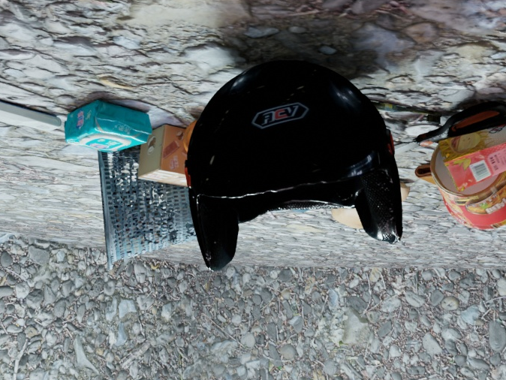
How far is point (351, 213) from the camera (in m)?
1.406
